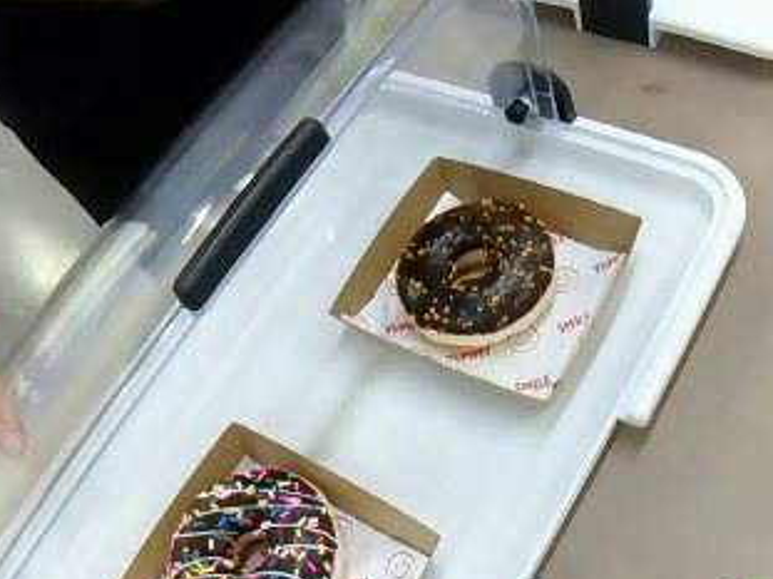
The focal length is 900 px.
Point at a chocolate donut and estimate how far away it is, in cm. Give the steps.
Position in the image: (475, 272)
Edges: (405, 309), (549, 237)
Size in pixels = √((549 - 405)² + (309 - 237)²) = 161 px
True size ≈ 9.2 cm
Depth = focal length · true size / size in pixels = 900 · 9.2 / 161 = 51.4 cm
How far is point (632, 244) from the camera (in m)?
0.51
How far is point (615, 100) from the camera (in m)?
0.60
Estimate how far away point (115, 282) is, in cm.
37.4
